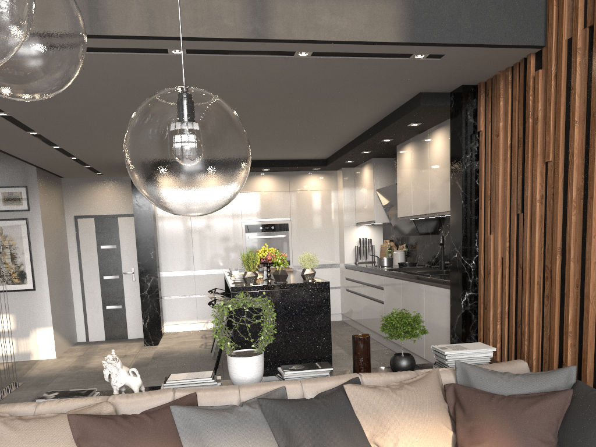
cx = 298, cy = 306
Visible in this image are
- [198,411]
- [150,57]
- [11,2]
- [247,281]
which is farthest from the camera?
[247,281]

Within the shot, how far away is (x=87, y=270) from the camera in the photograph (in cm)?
827

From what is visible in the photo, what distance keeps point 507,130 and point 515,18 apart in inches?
28.0

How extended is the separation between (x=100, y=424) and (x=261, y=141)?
4.25m

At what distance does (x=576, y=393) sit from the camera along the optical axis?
2.42 metres

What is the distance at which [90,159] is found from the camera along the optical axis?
647cm

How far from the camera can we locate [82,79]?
11.0 feet

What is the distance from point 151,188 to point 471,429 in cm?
199

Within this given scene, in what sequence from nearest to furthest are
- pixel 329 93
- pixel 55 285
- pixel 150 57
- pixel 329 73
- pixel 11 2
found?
1. pixel 11 2
2. pixel 150 57
3. pixel 329 73
4. pixel 329 93
5. pixel 55 285

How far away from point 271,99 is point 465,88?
4.86 feet

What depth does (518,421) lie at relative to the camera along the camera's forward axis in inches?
90.8

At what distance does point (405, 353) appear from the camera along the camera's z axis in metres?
3.16

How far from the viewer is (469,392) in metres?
2.53

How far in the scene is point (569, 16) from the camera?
2879mm

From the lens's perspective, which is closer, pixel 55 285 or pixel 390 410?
pixel 390 410

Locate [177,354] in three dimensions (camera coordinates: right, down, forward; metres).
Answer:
(-1.43, 0.57, 6.05)

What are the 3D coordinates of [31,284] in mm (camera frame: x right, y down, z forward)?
(-3678, -297, 7036)

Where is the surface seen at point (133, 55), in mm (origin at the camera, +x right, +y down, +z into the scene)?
(-958, -1461, 2967)

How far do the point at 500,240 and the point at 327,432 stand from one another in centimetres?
217

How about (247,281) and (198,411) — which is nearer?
(198,411)

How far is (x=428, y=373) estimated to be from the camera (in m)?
2.70

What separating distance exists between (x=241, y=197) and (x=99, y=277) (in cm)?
279
